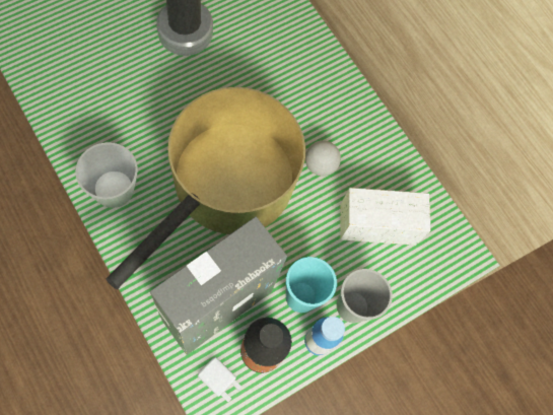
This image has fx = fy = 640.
Query: Find the distance between the box at (385, 216) and the camera. I need it in cm.
Result: 96.9 cm from the camera.
Query: In this picture, how far from the camera is the pot at (226, 166), in cm?
Result: 104.5 cm or so.
Query: Next: the bottle at (265, 345) or the plug at (218, 377), which is closer to the camera?
Result: The closer one is the bottle.
Query: The surface at (257, 176): more than 210 cm from the lens or not?
Result: no
